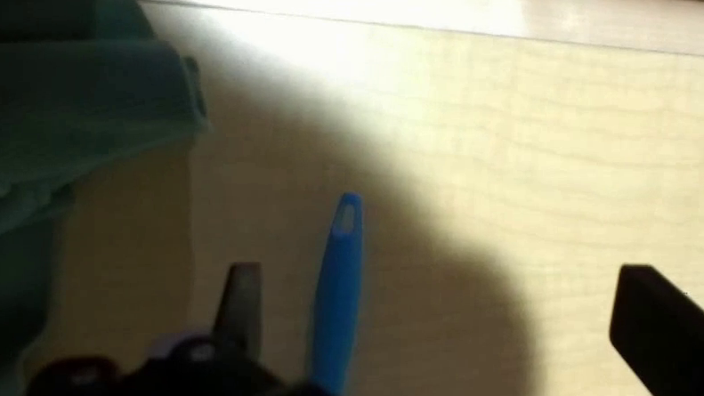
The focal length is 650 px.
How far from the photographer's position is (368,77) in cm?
23.8

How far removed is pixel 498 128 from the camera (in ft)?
0.83

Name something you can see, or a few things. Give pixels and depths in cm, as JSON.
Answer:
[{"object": "worktop", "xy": [592, 149], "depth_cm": 26.5}]

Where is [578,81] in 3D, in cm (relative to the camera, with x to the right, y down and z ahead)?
(8.7, -4.5, 26.1)

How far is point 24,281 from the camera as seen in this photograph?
0.641 feet

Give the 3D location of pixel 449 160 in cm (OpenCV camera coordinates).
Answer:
(3.6, -1.4, 24.8)

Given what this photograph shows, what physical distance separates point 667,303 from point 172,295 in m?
0.15

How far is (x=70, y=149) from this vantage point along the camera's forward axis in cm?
16.3

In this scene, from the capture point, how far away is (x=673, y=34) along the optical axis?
27.2cm

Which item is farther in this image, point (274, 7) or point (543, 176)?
point (543, 176)

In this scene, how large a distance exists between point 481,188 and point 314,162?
0.07m

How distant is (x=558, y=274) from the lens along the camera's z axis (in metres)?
0.26

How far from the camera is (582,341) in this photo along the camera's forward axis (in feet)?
0.89

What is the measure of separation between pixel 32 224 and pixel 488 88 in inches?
6.56

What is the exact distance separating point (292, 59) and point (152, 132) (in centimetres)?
7.4

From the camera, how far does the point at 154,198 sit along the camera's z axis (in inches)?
8.59

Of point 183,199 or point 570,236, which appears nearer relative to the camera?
point 183,199

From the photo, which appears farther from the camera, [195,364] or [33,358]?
[33,358]
